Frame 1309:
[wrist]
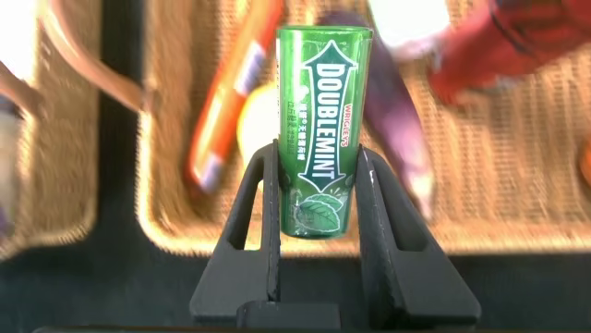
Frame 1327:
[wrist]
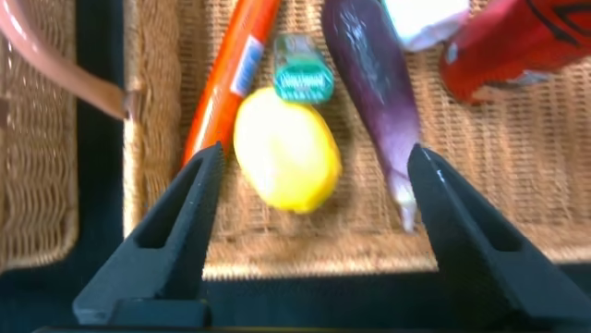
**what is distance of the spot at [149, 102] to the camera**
17.5 cm

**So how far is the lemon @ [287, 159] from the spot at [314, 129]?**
2.4 cm

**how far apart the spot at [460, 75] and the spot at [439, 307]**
17.0 cm

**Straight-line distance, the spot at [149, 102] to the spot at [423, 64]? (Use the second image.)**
19.9 cm

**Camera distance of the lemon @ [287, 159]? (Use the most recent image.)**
17.3 cm

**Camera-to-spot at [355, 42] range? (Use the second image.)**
19.2 cm

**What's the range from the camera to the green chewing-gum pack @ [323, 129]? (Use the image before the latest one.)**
10.2 cm

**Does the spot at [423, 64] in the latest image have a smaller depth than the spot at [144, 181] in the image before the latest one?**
No

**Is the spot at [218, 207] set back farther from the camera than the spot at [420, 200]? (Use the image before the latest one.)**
Yes

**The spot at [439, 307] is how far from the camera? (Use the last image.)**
22.4 cm

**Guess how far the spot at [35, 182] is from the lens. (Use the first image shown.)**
19.0 cm

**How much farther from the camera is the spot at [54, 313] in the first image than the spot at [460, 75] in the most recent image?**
3.7 cm

